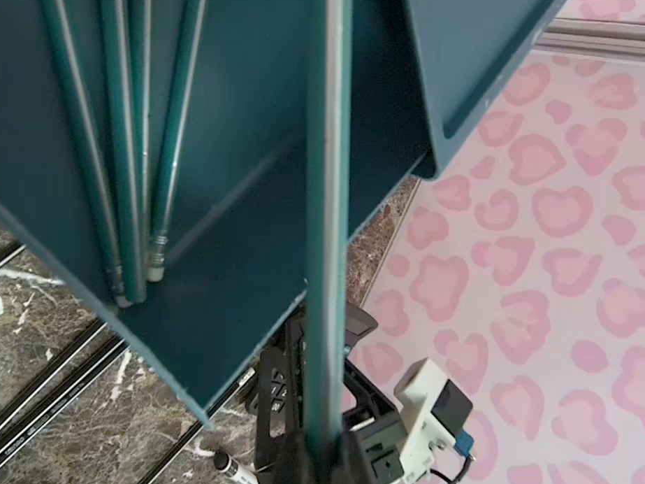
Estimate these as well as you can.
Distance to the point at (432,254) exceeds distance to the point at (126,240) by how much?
21.0 inches

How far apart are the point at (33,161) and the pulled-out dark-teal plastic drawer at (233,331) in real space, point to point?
3.1 inches

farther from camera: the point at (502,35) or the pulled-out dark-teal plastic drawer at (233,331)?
the point at (502,35)

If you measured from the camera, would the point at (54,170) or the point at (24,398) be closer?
the point at (54,170)

